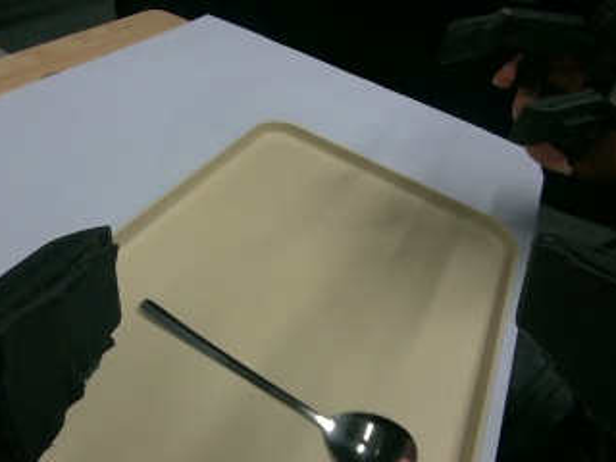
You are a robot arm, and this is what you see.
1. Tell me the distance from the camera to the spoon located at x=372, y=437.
9.3 in
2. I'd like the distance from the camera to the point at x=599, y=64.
10.1 in
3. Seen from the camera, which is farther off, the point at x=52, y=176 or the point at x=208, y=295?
the point at x=52, y=176
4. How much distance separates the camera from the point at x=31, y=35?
63.8 in
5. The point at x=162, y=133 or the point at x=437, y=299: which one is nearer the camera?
the point at x=437, y=299
